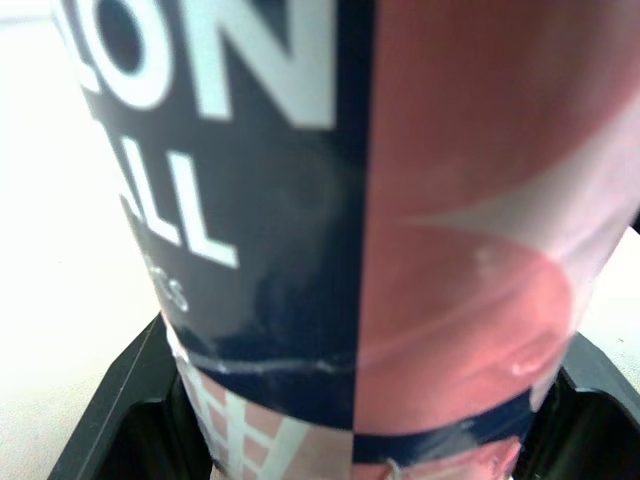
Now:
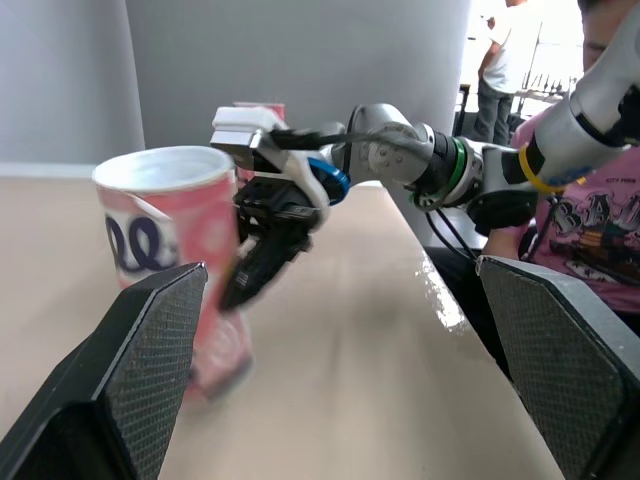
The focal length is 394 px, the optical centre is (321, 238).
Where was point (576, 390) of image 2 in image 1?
on the gripper
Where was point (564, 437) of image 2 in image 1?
on the gripper
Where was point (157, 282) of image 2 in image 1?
on the gripper
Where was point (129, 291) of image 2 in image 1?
on the gripper
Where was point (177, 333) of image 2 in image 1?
on the gripper
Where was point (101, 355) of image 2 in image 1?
on the gripper
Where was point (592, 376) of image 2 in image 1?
on the gripper
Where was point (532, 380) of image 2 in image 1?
on the gripper
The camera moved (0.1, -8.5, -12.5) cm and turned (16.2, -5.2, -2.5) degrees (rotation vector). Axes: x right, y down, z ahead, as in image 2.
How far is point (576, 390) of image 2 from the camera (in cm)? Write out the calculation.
Match in image 1: it moves with the camera, so can't triangulate
Depth ≈ 6.5 cm
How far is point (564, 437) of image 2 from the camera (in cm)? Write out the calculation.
Match in image 1: it moves with the camera, so can't triangulate
Depth ≈ 6.8 cm
